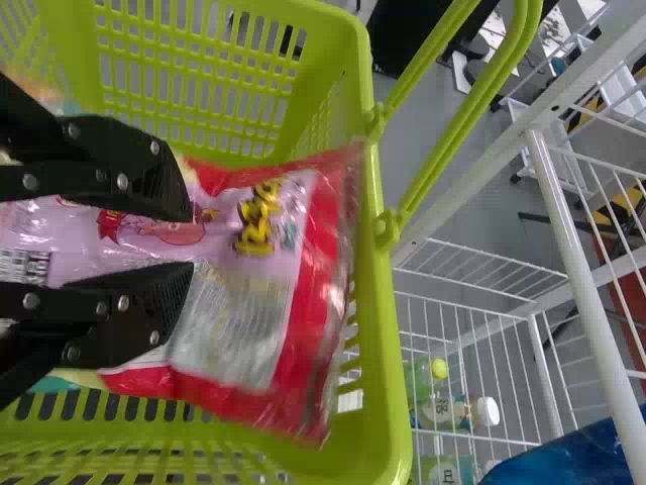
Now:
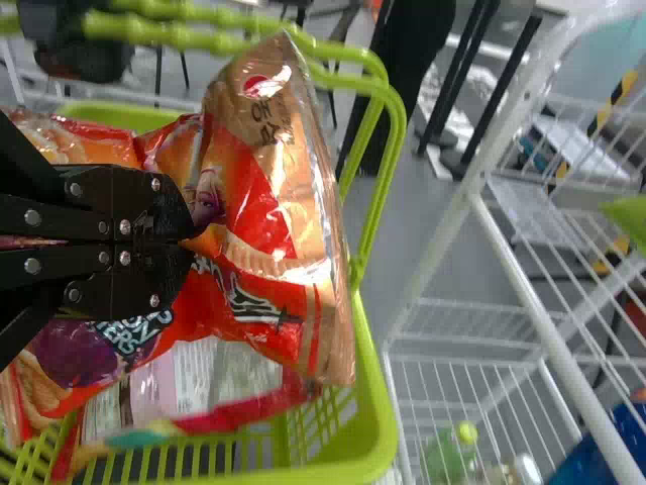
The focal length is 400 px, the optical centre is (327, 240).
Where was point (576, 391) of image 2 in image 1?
[620, 414]
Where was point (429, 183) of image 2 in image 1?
[447, 96]
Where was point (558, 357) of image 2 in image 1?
[605, 366]
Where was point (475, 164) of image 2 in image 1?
[547, 93]
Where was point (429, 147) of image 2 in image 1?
[456, 54]
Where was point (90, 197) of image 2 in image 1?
on the gripper
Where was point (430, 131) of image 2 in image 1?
[461, 37]
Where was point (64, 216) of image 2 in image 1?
on the gripper
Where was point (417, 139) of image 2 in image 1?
[444, 43]
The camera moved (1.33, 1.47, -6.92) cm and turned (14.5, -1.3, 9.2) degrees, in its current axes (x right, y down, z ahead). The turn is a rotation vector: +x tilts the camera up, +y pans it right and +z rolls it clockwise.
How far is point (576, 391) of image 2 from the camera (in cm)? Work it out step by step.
Same point in image 1: (620, 414)
Lens distortion: small
Corrected for the turn = (620, 414) rotated by (-14.5, 1.3, -9.2) degrees = (716, 494)
Shift in x = 716 − 576 = 140 px
Pixels from centre = 716 − 327 = 389 px
Depth = (focal length × move right − pixels from centre × move ahead) ÷ shift = (400 × 1.33 − 389 × (-6.92)) ÷ 140 = (532 − (-2691.88)) ÷ 140 = 3223.88 ÷ 140 = 23.0 cm
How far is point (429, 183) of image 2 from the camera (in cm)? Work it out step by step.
Same point in image 1: (447, 96)
Lens distortion: small
Corrected for the turn = (447, 96) rotated by (-14.5, 1.3, -9.2) degrees = (434, 185)
Shift in x = 434 − 429 = 5 px, too small to triangulate
Depth by eye ≈ 234.4 cm
